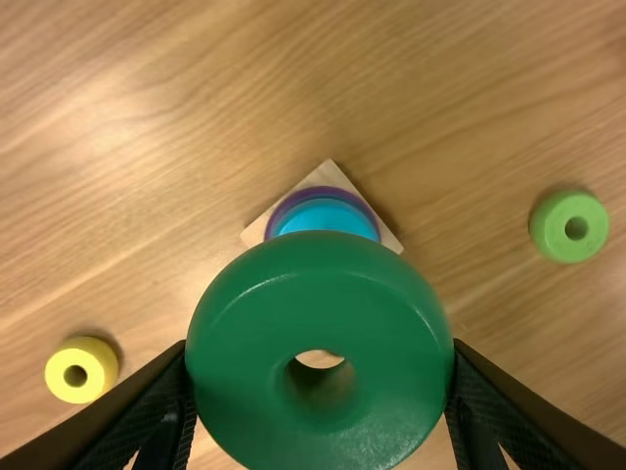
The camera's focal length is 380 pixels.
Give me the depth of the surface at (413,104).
approx. 27.6 centimeters

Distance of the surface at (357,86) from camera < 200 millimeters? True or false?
false

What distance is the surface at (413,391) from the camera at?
approx. 7.4 centimeters

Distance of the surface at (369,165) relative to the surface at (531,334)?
approx. 18.7 centimeters

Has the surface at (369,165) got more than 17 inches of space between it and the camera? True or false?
false

